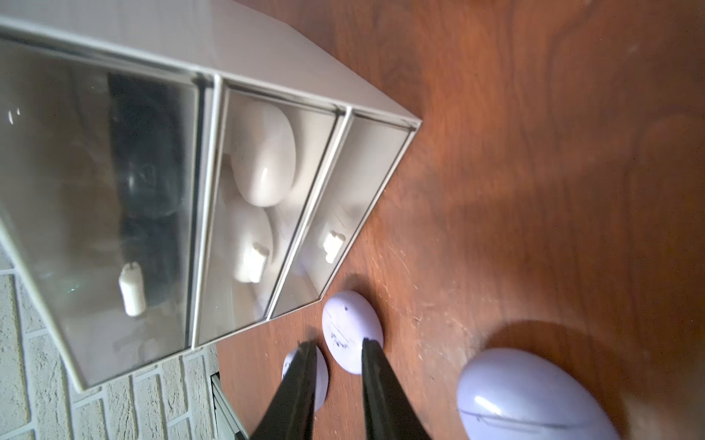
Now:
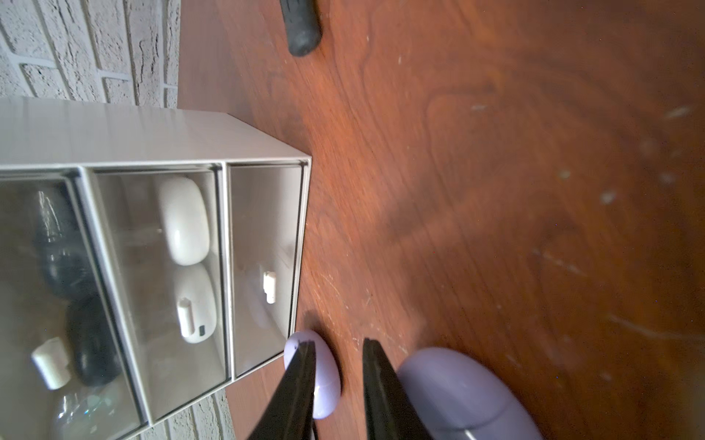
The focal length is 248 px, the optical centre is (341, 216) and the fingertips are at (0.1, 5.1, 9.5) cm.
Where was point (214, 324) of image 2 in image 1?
[267, 269]
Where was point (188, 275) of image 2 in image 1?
[252, 216]
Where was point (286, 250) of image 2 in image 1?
[348, 211]
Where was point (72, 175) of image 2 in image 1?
[201, 83]
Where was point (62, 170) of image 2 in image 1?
[193, 74]
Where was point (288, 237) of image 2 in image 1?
[357, 198]
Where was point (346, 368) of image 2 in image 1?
[393, 338]
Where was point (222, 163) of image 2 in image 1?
[348, 108]
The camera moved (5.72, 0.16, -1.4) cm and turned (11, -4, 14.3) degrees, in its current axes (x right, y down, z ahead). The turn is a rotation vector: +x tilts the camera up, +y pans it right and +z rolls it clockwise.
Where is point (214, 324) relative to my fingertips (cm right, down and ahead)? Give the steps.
Match in image 1: (267, 269)
Lens distortion: small
Without the rotation = (267, 269) rotated by (-11, 4, -14.3) degrees = (303, 336)
Disparity in x = 303 - 214 = 89 px
Pixels from centre = 303 - 341 = -38 px
Depth = (focal length * move right - pixels from centre * move ahead) / disparity = (248 * 5.72 - (-38) * (-1.4)) / 89 = (1418.56 - 53.2) / 89 = 1365.36 / 89 = 15.3 cm
Right of the camera ~ -7.7 cm
Down from the camera ~ 6.3 cm
Offset = (right, down, depth) - fingertips = (-7.7, 6.3, 15.3) - (0.1, 5.1, 9.5) = (-7.8, 1.2, 5.8) cm
Between the fingers? no
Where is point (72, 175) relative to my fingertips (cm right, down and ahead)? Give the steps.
Match in image 1: (201, 83)
Lens distortion: small
Without the rotation = (201, 83) rotated by (-11, 4, -14.3) degrees = (211, 174)
Disparity in x = 211 - 72 = 139 px
Pixels from centre = 211 - 341 = -130 px
Depth = (focal length * move right - pixels from centre * move ahead) / disparity = (248 * 5.72 - (-130) * (-1.4)) / 139 = (1418.56 - 182) / 139 = 1236.56 / 139 = 8.9 cm
Right of the camera = (x - centre x) * depth / focal length = (72 - 341) * 8.9 / 248 = -9.7 cm
Down from the camera = (y - centre y) * depth / focal length = (175 - 216) * 8.9 / 248 = -1.5 cm
Offset = (right, down, depth) - fingertips = (-9.7, -1.5, 8.9) - (0.1, 5.1, 9.5) = (-9.8, -6.6, -0.6) cm
Between the fingers? no
